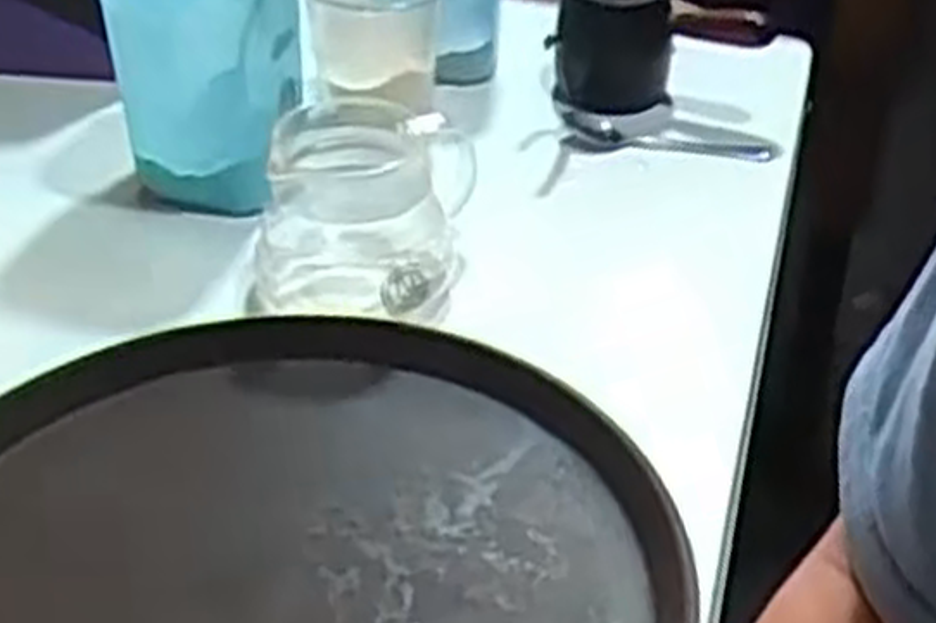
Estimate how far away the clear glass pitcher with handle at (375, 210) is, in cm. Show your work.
Endpoints: (267, 180), (475, 180)
Actual size: about 11.1 cm
Size in pixels = 475 - 267 = 208 px
Focal length: about 1370 px
Distance from the camera = focal length * actual size / size in pixels = 1370 * 11.1 / 208 = 73.1 cm
